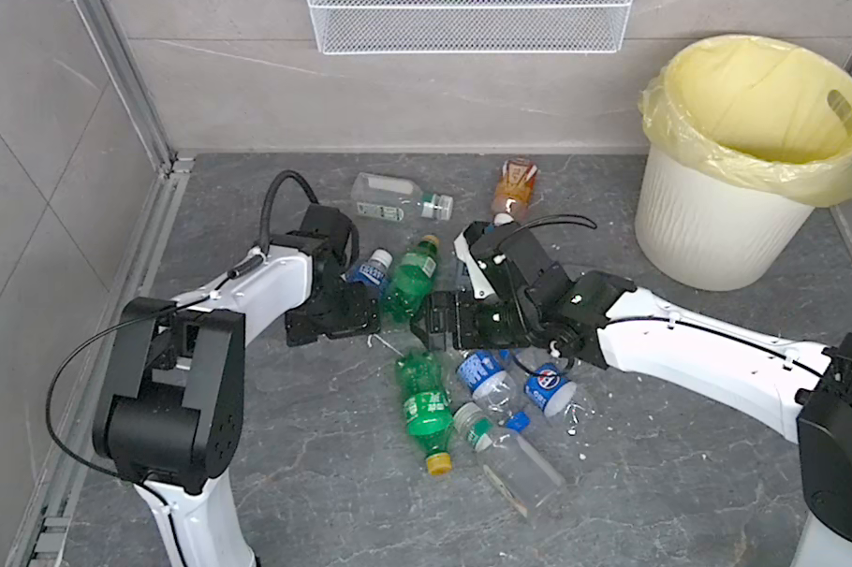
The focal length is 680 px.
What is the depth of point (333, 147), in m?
1.27
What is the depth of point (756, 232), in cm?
92.1
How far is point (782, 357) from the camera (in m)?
0.51
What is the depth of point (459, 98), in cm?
118.3
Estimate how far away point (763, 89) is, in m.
1.02
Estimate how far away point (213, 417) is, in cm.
50.1
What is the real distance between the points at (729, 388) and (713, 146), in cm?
37.7
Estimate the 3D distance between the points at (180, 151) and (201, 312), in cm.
80.3
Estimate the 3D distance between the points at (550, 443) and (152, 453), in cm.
53.6
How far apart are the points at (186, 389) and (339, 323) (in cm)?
37.3
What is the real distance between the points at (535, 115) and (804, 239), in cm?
49.1
